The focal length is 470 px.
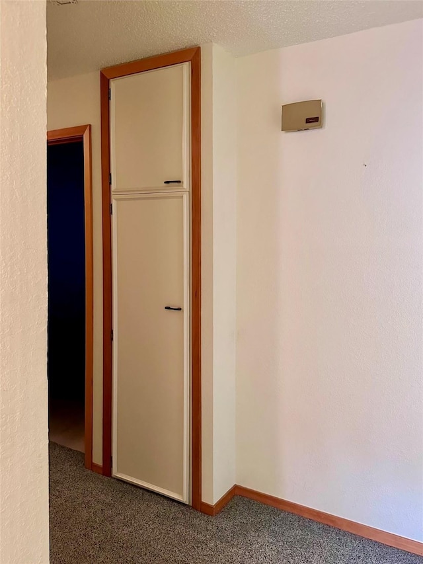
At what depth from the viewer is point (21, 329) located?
79 cm

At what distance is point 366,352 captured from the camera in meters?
2.20

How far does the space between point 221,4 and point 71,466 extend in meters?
2.60

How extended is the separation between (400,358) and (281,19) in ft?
5.09

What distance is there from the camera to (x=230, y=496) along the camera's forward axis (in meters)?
2.55

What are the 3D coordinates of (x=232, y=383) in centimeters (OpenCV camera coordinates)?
(11, 54, 255)

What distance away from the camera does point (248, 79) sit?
7.93ft

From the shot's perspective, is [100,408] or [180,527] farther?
[100,408]

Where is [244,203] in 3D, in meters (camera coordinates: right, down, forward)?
(0.17, -0.41, 2.48)

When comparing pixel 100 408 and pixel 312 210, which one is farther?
pixel 100 408

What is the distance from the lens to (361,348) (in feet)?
7.27

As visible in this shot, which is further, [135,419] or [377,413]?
[135,419]

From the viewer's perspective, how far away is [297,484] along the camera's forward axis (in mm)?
2422

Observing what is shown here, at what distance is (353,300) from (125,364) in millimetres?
1302

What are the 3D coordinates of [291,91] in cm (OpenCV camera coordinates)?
(39, -93, 230)

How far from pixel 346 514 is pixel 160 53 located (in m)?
2.45

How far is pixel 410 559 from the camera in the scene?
208cm

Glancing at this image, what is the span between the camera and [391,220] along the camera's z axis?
2117mm

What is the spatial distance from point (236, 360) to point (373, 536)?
40.9 inches

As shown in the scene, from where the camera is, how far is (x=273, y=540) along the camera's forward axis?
2.21 meters

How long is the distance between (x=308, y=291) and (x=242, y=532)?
120 cm
